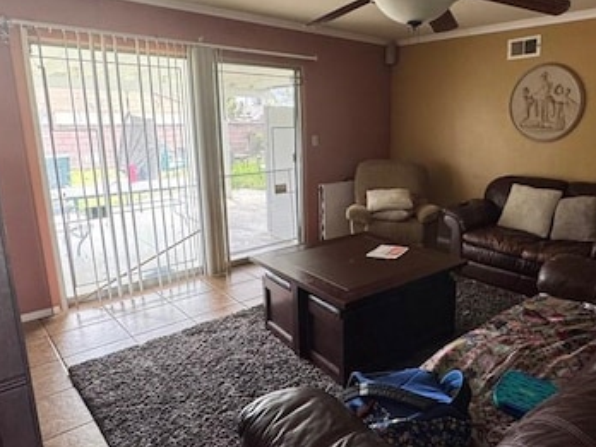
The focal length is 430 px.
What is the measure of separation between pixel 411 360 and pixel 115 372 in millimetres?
1704

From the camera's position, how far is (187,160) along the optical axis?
4013 mm

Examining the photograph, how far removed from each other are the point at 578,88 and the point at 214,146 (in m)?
3.26

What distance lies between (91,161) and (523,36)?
12.6ft

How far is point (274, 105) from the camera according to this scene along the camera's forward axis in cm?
450

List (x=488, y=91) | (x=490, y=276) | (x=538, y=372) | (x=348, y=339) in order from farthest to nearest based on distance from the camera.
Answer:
(x=488, y=91) > (x=490, y=276) > (x=348, y=339) > (x=538, y=372)

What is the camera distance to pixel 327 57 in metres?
4.61

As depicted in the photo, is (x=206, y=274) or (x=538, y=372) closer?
(x=538, y=372)

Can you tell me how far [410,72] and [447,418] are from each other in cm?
447

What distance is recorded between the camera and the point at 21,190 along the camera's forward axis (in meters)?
3.42

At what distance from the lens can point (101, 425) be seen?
7.54ft

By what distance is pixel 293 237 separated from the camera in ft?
16.2

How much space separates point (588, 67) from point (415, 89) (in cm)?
194

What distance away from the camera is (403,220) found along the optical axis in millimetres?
4127

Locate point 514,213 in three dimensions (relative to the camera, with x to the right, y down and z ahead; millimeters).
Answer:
(1982, -95, 3630)

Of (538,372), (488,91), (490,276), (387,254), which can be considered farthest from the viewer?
(488,91)

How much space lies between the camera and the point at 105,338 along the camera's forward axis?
3206 millimetres

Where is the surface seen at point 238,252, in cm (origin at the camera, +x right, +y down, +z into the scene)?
(-54, 28, 456)

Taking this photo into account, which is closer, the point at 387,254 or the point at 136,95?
the point at 387,254

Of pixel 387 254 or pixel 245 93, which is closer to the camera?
pixel 387 254

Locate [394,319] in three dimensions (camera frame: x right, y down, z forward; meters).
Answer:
(0.59, 0.56, 2.48)

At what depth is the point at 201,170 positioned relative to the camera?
4.03 meters

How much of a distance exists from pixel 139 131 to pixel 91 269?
118 centimetres
